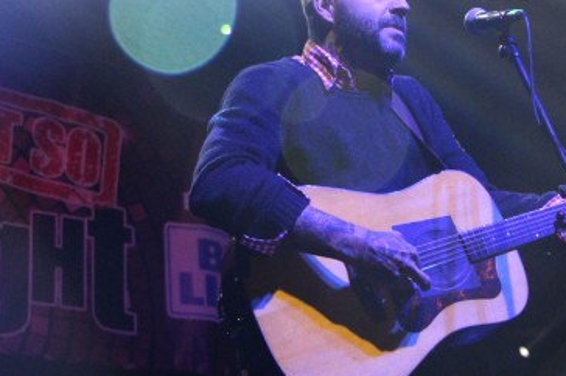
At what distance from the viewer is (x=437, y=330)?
263cm

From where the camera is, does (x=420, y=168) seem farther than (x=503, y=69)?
No

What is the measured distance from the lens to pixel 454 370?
2.71m

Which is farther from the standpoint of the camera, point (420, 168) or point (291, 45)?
point (291, 45)

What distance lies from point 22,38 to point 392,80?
273cm

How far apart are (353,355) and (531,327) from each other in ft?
10.2

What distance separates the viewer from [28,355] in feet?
15.6

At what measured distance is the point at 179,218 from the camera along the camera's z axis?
5.40 meters

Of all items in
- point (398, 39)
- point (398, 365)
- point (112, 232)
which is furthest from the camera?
point (112, 232)

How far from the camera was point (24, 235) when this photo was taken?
4912 mm

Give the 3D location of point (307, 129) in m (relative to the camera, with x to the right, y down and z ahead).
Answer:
(0.07, -0.16, 2.84)

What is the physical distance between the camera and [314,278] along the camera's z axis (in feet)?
8.67

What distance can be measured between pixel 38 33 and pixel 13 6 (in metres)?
0.17

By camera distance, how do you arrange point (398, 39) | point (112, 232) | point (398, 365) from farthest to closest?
1. point (112, 232)
2. point (398, 39)
3. point (398, 365)

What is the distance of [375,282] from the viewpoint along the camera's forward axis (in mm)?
2643

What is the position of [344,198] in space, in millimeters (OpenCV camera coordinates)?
(166, 27, 2745)

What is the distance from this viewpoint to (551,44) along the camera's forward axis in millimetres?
5273

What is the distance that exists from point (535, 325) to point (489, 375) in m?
0.51

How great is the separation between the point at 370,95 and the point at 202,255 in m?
2.61

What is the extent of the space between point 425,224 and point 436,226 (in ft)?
0.11

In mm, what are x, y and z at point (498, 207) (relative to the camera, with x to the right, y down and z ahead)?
(634, 58, 2967)

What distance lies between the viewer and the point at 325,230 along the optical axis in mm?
2601

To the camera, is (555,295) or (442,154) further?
(555,295)
